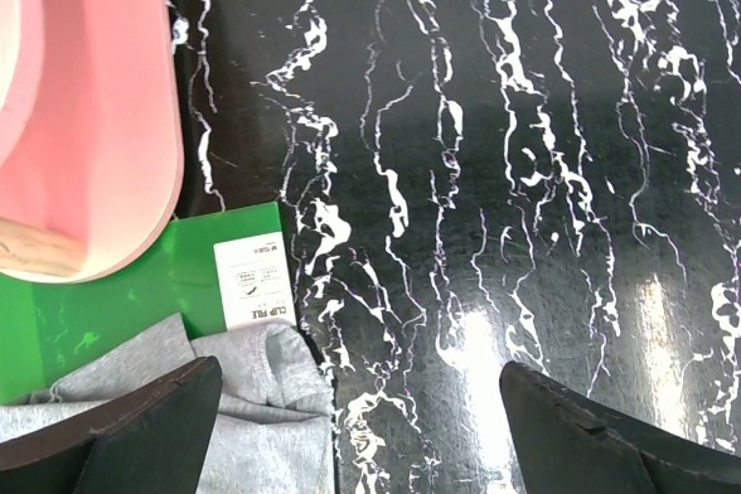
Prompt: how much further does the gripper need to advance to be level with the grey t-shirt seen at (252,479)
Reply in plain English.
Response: The forward offset of the grey t-shirt seen at (252,479) from the gripper's fingertips along the gripper's pointing direction is 4.1 cm.

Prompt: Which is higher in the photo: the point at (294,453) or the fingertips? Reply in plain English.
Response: The fingertips are higher in the photo.

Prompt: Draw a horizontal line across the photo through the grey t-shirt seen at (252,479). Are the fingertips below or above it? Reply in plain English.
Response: The fingertips appear above the grey t-shirt seen at (252,479) in the photo.

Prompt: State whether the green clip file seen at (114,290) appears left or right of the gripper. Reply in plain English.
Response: In this image, the green clip file seen at (114,290) sits on the gripper's left.

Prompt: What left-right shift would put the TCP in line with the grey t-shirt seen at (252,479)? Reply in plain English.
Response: With respect to the gripper tips, the lateral displacement of the grey t-shirt seen at (252,479) is 7.4 cm to the left.

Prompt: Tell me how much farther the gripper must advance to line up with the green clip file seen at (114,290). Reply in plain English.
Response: To be level with the green clip file seen at (114,290), the gripper must still advance 16.8 cm.

